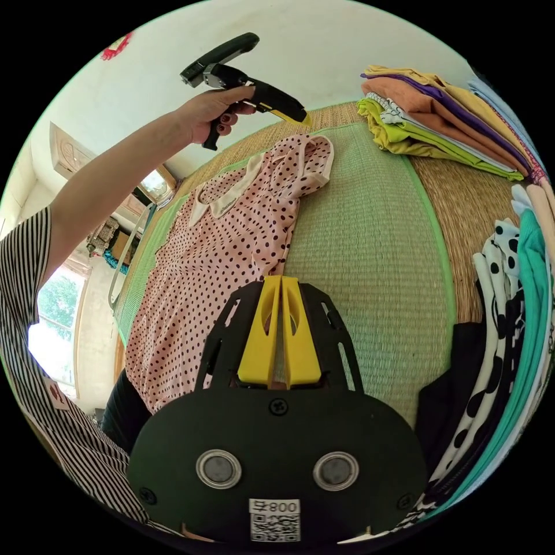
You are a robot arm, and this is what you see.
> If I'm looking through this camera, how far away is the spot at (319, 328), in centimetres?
7.8 cm.
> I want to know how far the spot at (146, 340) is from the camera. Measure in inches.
11.4 in.
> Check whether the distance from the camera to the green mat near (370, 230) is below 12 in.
Yes.
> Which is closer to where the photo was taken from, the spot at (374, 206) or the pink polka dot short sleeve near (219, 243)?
The spot at (374, 206).
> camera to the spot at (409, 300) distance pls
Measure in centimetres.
10.4 cm.
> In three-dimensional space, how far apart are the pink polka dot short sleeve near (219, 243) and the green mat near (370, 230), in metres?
0.207 m.
